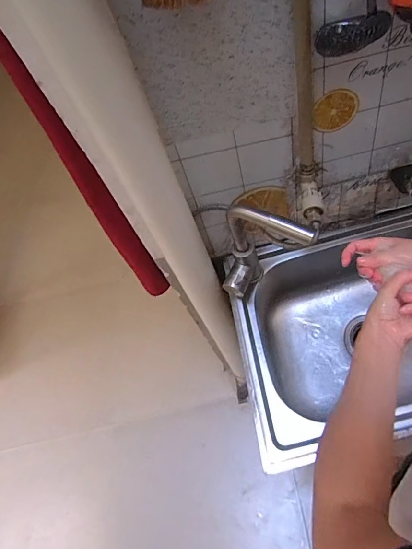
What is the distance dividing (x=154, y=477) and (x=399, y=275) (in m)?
1.110

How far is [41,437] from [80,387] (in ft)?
0.590

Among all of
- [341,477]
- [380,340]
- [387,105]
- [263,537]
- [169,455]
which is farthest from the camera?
[169,455]

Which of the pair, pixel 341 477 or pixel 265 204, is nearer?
pixel 341 477

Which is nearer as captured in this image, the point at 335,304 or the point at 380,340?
the point at 380,340

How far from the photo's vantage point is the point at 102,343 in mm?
1525

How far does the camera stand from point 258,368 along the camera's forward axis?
67.3cm

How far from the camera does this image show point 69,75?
0.350 metres

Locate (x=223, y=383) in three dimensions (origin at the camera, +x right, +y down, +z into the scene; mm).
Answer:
(83, 368, 1410)

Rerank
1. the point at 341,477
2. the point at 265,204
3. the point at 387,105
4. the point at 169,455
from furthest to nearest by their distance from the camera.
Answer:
1. the point at 169,455
2. the point at 265,204
3. the point at 387,105
4. the point at 341,477

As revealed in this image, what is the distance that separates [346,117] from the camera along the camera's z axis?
1.629ft

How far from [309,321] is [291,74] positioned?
575mm

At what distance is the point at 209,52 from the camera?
1.290 feet

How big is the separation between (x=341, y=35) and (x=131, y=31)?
23.6 cm

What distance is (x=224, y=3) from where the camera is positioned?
34.6 cm

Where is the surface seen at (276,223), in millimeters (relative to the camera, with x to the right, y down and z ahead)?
(107, -81, 506)

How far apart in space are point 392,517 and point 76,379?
125.3 cm

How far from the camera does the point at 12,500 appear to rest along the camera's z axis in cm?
135.8

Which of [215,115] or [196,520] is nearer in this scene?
[215,115]

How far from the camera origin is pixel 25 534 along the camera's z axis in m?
1.310

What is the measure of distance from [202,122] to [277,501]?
1.142 metres

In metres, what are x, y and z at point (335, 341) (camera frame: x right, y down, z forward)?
(0.301, 0.138, 0.821)

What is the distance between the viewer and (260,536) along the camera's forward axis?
115.2 centimetres
